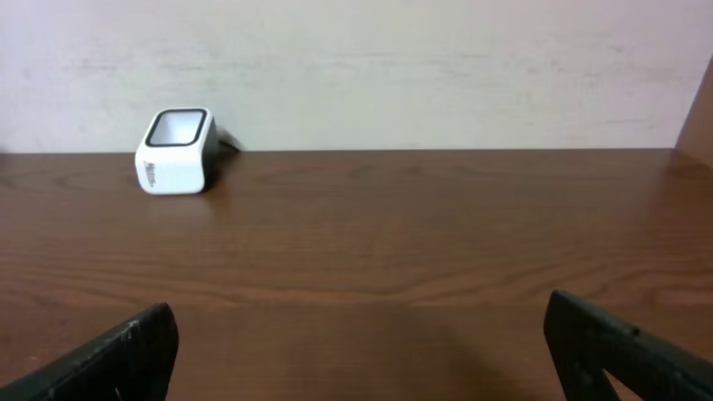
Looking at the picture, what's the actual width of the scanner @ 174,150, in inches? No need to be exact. 4
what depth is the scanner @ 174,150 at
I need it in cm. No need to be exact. 46
